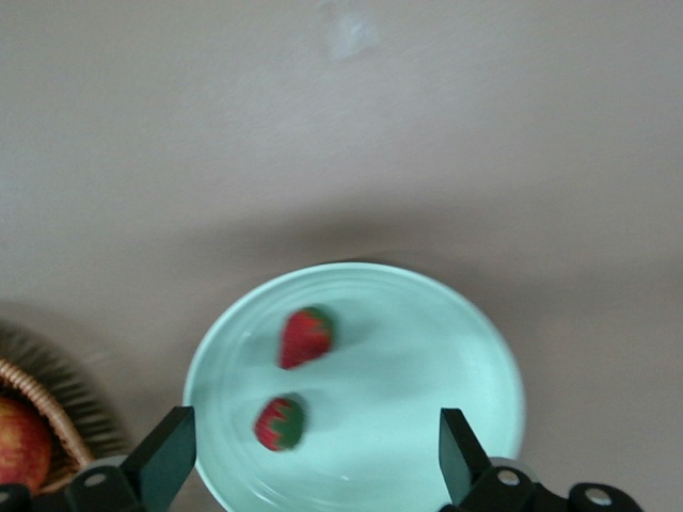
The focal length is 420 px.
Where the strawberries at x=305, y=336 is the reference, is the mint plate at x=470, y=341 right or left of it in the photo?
right

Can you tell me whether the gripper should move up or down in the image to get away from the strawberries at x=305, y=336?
down

